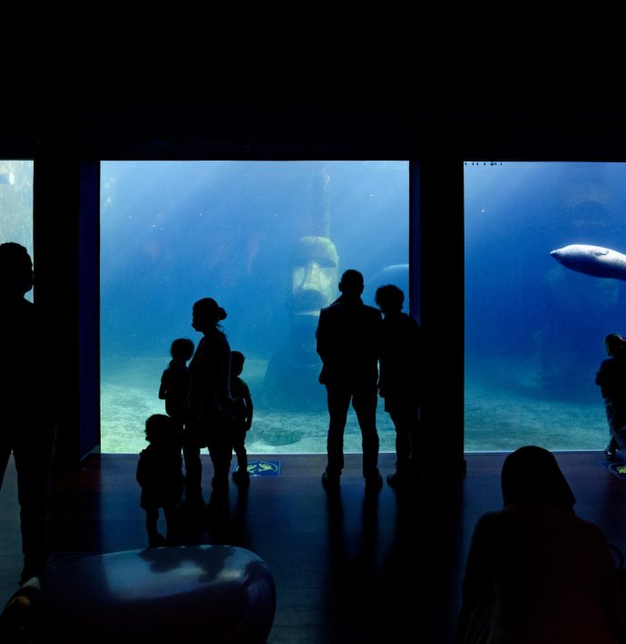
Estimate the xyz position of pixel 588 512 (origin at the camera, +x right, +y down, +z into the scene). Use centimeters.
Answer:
(195, 136, 392)

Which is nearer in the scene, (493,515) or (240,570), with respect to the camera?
(493,515)

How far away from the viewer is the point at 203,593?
2002 mm

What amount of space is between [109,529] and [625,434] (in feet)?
14.1

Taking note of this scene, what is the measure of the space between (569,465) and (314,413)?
32157 mm

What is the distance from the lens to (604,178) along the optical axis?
133ft

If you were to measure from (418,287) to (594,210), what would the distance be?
57233 mm

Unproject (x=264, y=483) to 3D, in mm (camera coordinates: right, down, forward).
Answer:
(-406, 1354, 4621)

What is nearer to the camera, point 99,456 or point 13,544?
point 13,544

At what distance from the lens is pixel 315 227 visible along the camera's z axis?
27953 millimetres

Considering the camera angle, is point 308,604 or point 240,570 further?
point 308,604

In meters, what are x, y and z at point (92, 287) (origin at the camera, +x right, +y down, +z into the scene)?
(-2.28, -0.36, 5.71)

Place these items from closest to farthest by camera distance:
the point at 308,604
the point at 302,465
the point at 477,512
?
the point at 308,604 < the point at 477,512 < the point at 302,465

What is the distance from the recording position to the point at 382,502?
415 cm

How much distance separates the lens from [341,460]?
14.9ft

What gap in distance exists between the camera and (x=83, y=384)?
5.46 metres

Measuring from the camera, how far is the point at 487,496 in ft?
14.3

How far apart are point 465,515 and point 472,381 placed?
2321 inches

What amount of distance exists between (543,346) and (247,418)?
33.4 metres

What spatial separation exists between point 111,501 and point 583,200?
167 feet

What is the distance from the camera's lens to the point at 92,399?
18.7 ft

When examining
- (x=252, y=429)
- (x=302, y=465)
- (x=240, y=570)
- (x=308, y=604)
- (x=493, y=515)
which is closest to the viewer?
(x=493, y=515)

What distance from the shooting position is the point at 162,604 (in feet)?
6.38
